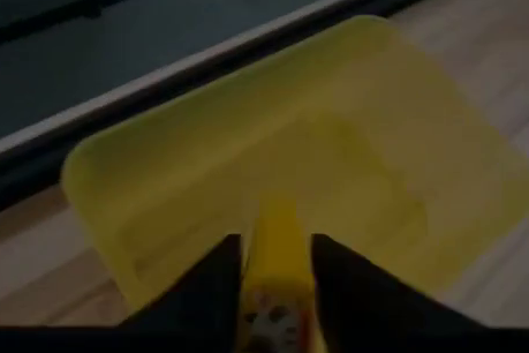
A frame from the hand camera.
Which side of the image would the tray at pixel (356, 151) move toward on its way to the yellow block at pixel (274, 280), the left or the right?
left

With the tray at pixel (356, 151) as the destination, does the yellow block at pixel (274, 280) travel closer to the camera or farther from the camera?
farther

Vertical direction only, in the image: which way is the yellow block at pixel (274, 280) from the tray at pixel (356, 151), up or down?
down

